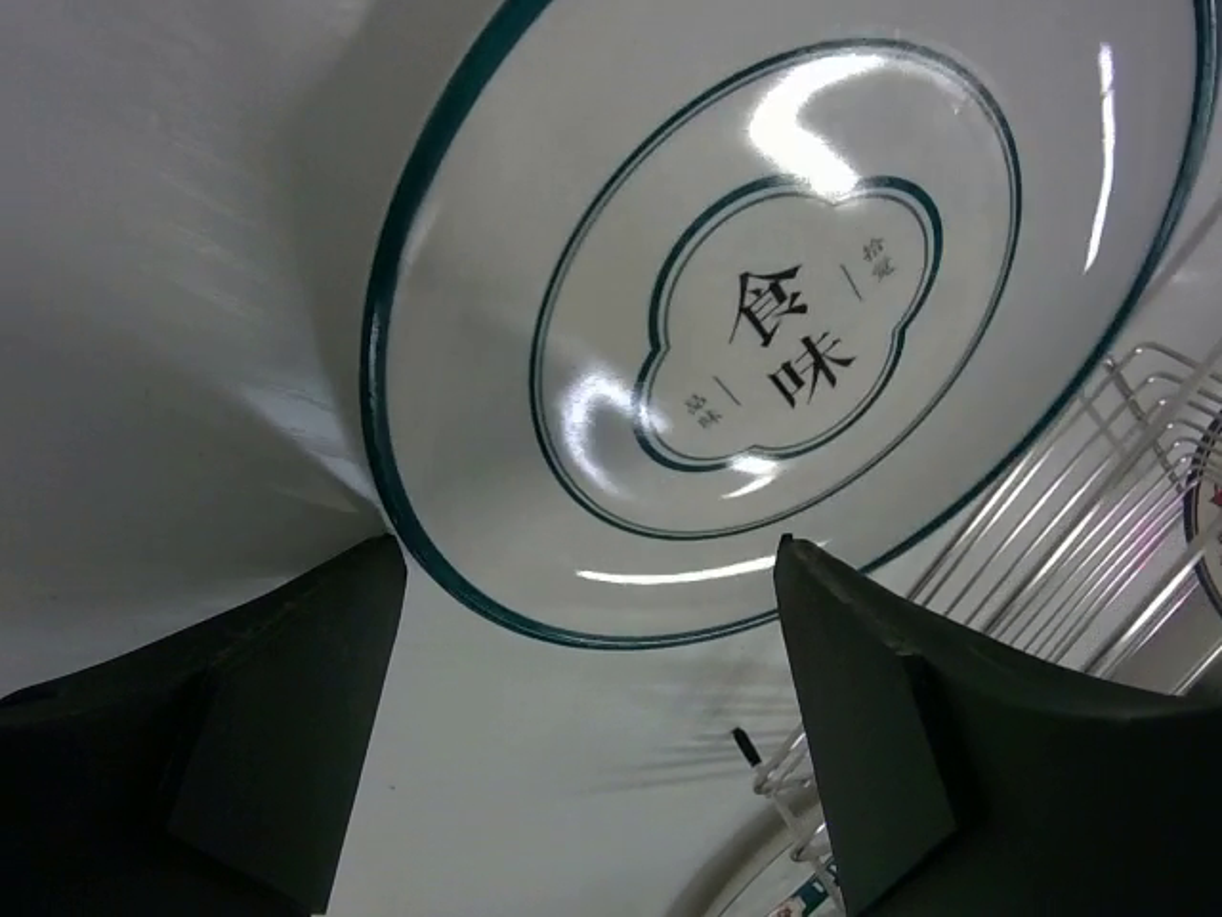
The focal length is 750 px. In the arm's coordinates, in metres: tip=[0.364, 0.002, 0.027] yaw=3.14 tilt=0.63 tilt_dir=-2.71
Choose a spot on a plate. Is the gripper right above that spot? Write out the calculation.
Plate: at (736, 276)
Where the gripper would land: (546, 512)
Offset right in the image ≈ 0.045 m
Offset up in the image ≈ 0.044 m
Image right, in the arm's axes = (cos(yaw), sin(yaw)) = (cos(3.14), sin(3.14)) = (-1.000, 0.002)
Image up, in the arm's axes = (-sin(yaw), cos(yaw)) = (-0.002, -1.000)
Move = offset right * image right + offset up * image up = 0.045 * (-1.000, 0.002) + 0.044 * (-0.002, -1.000) = (-0.045, -0.044) m
New position = tip + move = (0.364, 0.002) + (-0.045, -0.044) = (0.319, -0.042) m
Distance to move = sqrt((-0.045)^2 + (-0.044)^2) = 0.063 m
Lined up (within 0.02 m)? 0.063 >= 0.02, so no
